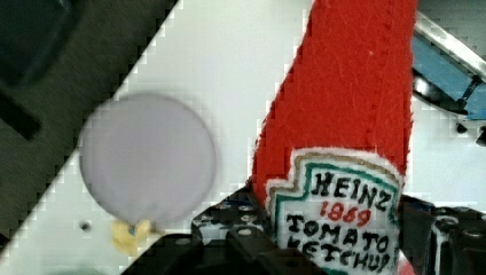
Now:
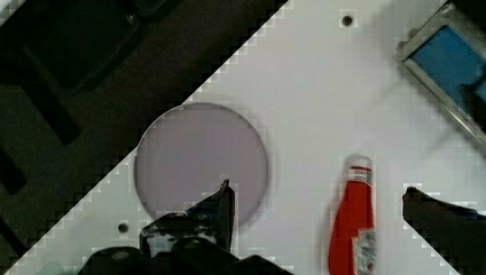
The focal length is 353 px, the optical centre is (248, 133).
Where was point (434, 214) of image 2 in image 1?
on the gripper
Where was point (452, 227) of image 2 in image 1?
on the gripper
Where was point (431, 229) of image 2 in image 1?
on the gripper
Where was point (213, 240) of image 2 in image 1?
on the gripper
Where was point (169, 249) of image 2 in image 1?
on the gripper
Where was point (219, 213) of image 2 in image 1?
on the gripper
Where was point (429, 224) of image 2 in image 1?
on the gripper
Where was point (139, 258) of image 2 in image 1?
on the gripper
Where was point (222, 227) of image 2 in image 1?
on the gripper
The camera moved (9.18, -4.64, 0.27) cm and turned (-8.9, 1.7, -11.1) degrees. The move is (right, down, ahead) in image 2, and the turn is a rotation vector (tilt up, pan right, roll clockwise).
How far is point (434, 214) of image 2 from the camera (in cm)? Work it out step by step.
In image 1: it moves with the camera, so can't triangulate
Depth ≈ 14.5 cm
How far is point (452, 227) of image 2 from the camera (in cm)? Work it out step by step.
In image 1: it moves with the camera, so can't triangulate
Depth ≈ 13.2 cm
